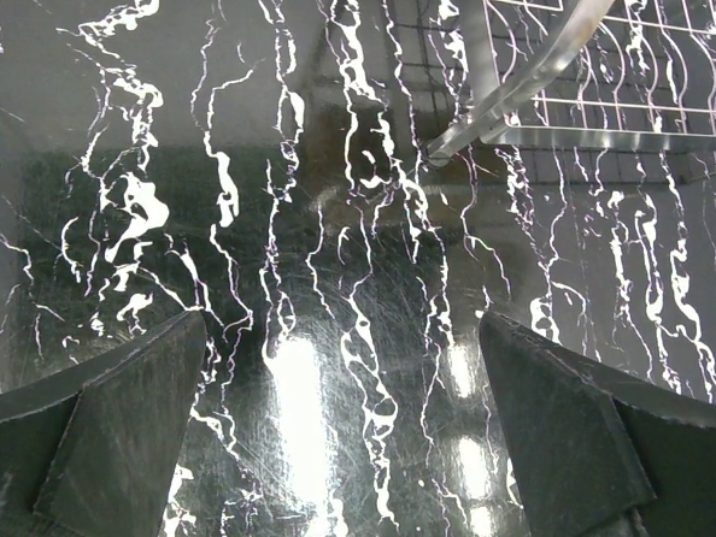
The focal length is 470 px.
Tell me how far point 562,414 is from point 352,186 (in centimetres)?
27.7

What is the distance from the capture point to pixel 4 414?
69 millimetres

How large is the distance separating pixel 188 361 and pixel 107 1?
0.989 ft

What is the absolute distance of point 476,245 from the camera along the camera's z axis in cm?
38.1

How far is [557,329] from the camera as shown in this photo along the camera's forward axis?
1.297 feet

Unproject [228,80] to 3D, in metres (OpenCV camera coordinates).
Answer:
(-0.093, -0.135, 0.333)

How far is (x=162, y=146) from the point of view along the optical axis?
0.311 meters

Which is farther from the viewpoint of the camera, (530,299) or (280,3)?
(530,299)

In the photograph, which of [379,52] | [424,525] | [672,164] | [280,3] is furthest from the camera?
[672,164]

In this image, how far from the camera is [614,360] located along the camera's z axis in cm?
41.0

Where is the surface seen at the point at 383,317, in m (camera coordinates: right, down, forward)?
(0.019, 0.036, 0.345)

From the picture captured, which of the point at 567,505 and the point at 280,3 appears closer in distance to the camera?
the point at 567,505

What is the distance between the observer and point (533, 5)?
0.442m

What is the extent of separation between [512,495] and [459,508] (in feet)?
0.153

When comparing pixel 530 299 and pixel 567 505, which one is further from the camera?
pixel 530 299

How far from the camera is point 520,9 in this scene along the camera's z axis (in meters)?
0.436

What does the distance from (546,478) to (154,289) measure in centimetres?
26.0

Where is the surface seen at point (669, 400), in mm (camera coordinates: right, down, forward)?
(55, 23, 82)

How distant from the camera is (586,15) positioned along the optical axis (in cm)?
22.8

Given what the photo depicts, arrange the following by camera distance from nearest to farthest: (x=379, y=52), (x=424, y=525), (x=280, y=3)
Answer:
1. (x=424, y=525)
2. (x=280, y=3)
3. (x=379, y=52)

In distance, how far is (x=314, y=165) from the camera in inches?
13.57

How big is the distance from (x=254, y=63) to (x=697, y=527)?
0.355m

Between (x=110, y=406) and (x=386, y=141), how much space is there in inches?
12.39
